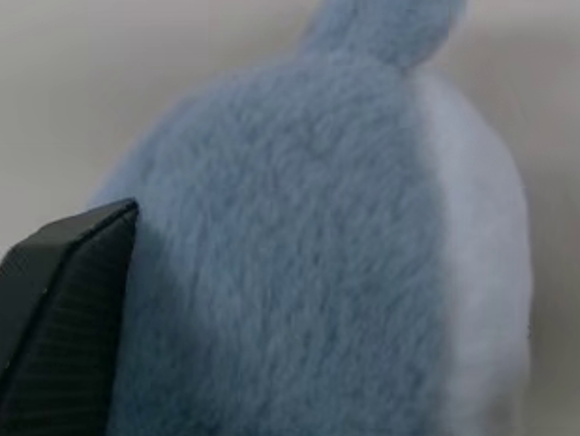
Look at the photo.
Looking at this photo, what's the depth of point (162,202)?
9.2 cm
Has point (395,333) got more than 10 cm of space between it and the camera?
No
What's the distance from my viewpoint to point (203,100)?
9.9 cm
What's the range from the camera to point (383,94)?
9.2 cm
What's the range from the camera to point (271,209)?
8.8 cm
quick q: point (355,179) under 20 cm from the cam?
Yes
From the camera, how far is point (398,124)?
9.0 cm
